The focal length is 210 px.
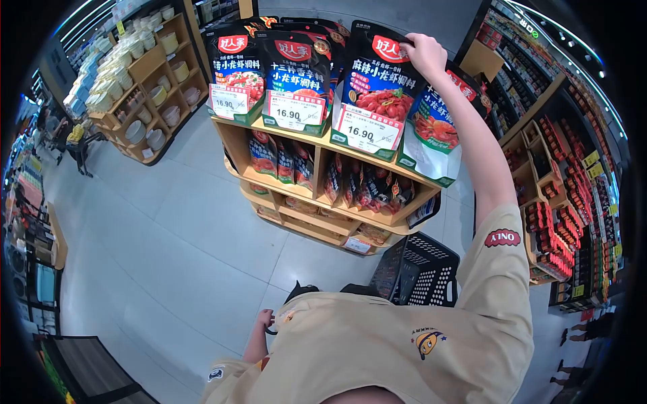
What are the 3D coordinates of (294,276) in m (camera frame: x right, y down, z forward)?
(-0.186, 0.477, 1.435)

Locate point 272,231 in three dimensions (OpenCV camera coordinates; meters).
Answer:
(-0.351, 0.153, 1.483)

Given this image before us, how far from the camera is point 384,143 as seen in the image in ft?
1.514

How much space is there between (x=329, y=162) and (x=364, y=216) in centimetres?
27.7

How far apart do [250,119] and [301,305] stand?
0.504 meters

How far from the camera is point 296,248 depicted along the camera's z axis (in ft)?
4.852

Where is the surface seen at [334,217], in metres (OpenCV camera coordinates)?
(0.078, 0.043, 1.138)

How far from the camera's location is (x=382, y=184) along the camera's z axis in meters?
0.696

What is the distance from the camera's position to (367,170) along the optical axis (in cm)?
74.8

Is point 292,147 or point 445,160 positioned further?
point 292,147

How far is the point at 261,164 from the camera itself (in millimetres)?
823

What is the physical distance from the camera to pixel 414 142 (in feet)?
1.738

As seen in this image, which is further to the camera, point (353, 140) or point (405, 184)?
point (405, 184)

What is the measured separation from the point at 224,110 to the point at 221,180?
104.6cm

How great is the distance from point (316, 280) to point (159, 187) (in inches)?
68.83

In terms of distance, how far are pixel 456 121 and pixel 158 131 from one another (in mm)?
2541

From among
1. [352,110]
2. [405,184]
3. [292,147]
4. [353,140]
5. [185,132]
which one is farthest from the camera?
[185,132]

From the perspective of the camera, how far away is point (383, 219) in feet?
2.796

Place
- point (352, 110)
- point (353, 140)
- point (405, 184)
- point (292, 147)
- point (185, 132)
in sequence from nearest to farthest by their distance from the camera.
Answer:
point (352, 110) → point (353, 140) → point (405, 184) → point (292, 147) → point (185, 132)

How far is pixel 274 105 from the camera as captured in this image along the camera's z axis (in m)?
0.465

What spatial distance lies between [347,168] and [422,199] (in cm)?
30.4

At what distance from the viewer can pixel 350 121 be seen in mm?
447
